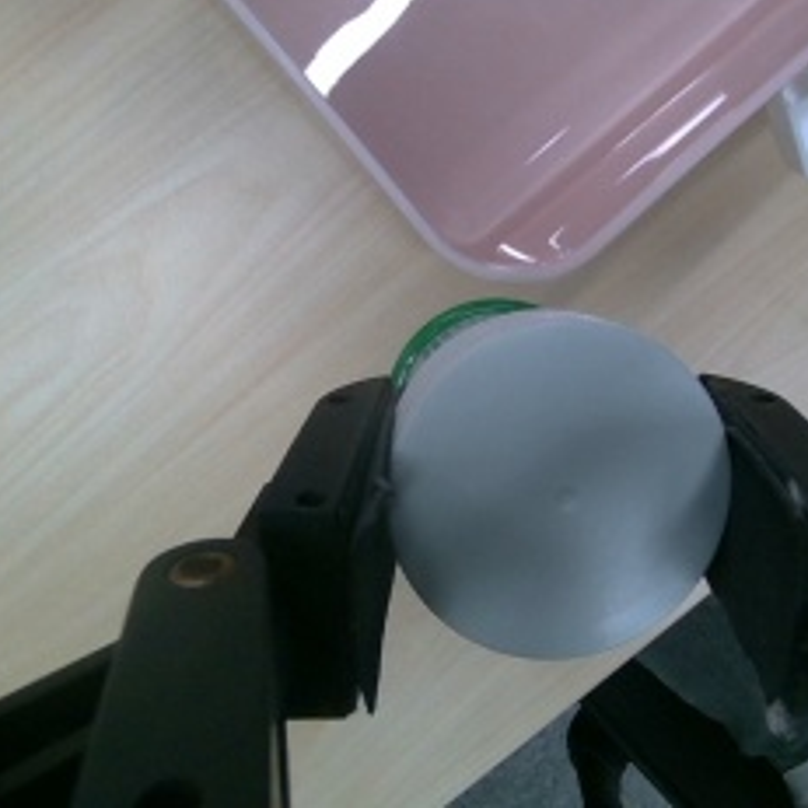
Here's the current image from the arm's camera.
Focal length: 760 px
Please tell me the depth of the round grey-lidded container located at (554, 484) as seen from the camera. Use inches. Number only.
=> 3.5
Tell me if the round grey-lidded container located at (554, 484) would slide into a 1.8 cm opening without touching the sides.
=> no
